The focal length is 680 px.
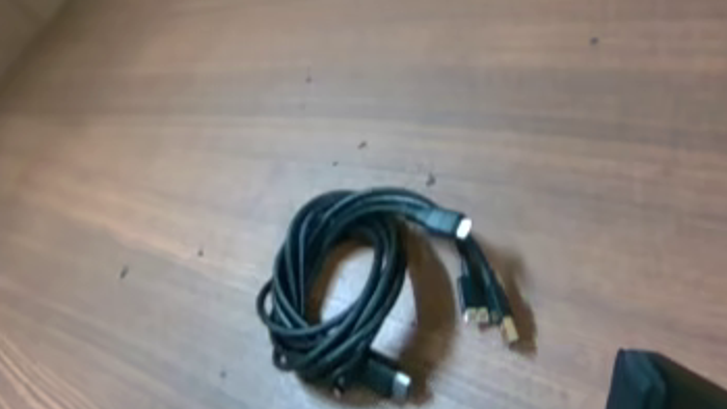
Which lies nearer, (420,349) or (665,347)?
(665,347)

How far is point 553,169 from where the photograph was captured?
1.334 ft

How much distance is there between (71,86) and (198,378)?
0.501 m

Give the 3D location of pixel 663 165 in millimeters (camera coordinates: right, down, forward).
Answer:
(160, -22, 376)

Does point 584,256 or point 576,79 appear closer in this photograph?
point 584,256

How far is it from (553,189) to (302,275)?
6.34 inches

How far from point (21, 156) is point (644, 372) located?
0.799 m

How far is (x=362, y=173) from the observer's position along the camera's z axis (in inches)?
18.90

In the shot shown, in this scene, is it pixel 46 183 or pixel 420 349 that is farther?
pixel 46 183

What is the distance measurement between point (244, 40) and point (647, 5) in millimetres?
372

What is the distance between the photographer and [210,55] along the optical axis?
2.203 ft

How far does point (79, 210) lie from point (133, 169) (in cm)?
6.8

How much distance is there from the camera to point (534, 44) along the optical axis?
1.526 ft

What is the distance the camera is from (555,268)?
0.376m

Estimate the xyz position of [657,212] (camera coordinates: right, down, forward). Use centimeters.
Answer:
(15.0, 0.3, 36.5)

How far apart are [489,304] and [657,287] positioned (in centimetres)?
8.1

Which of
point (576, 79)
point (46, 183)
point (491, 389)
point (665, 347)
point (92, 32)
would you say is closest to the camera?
point (665, 347)

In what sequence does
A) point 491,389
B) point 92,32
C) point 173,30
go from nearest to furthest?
1. point 491,389
2. point 173,30
3. point 92,32

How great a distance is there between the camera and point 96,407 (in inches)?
19.04

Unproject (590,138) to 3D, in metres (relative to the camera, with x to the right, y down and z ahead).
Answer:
(0.132, -0.040, 0.406)

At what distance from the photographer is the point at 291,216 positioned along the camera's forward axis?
490 millimetres

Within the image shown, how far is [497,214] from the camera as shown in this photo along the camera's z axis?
41.0 centimetres

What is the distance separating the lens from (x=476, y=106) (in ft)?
1.514
